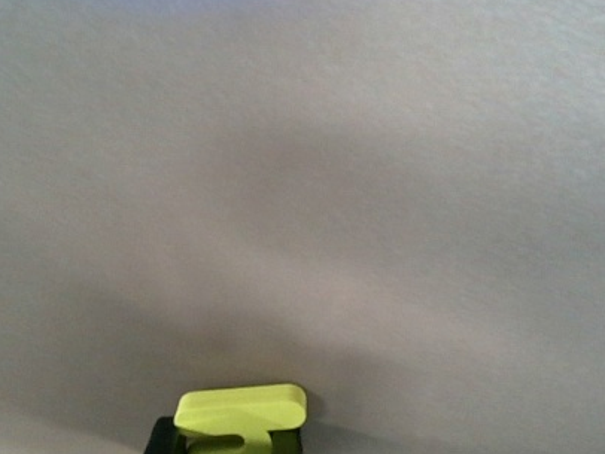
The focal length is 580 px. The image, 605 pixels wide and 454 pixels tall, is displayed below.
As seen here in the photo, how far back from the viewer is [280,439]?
0.469 ft

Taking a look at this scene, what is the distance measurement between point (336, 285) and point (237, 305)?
25 mm

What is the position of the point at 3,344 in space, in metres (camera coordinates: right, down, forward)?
(-0.081, 0.032, 0.151)

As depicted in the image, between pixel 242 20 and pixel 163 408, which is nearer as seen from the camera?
pixel 242 20

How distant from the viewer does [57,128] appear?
0.427ft

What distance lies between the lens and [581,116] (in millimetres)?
124

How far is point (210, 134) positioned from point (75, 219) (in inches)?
1.59

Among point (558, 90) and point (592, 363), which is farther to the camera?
point (592, 363)

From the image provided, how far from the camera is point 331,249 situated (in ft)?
0.449

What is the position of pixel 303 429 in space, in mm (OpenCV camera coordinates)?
(0, 55, 155)

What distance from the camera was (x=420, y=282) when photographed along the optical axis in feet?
0.455

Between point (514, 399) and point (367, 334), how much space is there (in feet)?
0.137

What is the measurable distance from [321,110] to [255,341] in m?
0.060

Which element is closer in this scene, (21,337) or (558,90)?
(558,90)

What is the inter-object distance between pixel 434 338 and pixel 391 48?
69mm

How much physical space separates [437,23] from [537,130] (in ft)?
0.102

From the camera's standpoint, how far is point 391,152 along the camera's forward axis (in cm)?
12.9

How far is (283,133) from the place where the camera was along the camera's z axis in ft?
0.421

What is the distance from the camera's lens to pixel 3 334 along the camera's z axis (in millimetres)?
149

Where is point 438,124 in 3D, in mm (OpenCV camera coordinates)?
(29, -22, 126)

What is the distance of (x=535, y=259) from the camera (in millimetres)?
135
